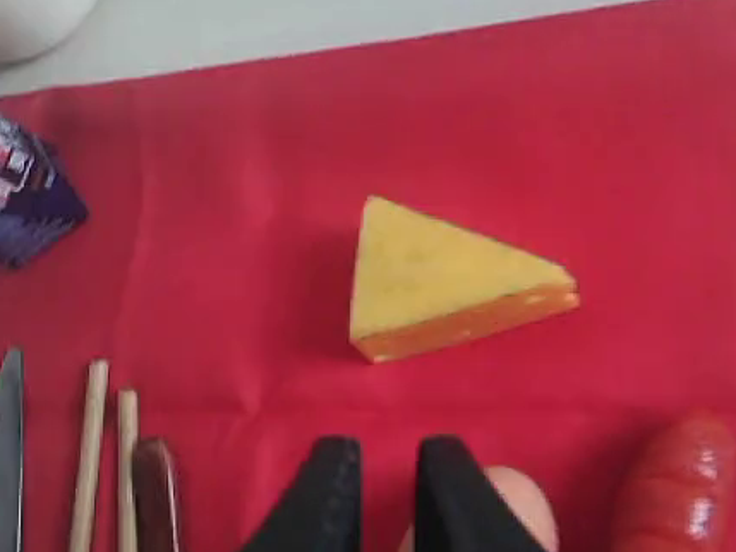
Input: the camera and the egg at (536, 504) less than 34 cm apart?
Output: Yes
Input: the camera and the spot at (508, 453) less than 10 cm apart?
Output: No
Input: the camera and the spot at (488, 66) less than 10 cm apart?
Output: No
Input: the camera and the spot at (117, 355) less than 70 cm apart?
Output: Yes
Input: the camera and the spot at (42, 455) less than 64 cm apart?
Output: Yes
